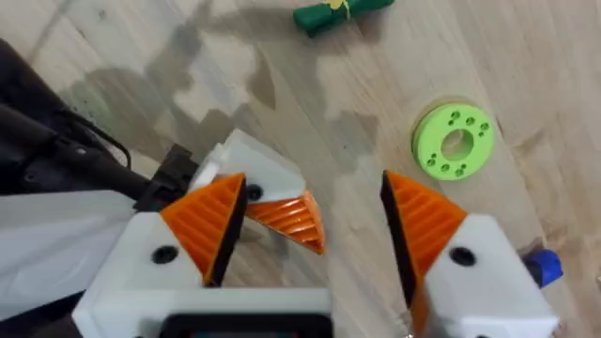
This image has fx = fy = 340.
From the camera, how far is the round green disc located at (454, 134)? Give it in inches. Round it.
16 inches

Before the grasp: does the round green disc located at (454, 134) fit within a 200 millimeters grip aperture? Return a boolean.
true

